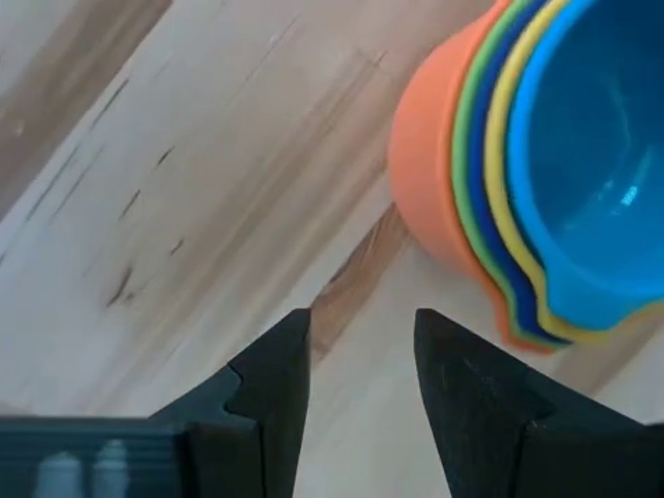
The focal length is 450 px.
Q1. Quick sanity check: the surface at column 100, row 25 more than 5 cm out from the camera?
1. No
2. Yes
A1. 2

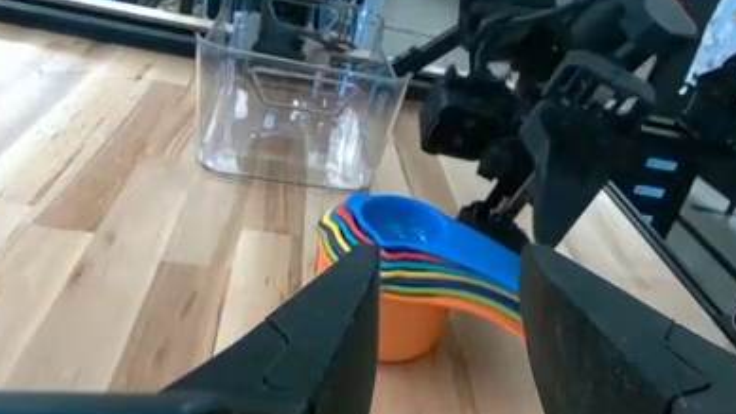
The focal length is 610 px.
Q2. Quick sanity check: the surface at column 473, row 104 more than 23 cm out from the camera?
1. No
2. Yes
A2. 2

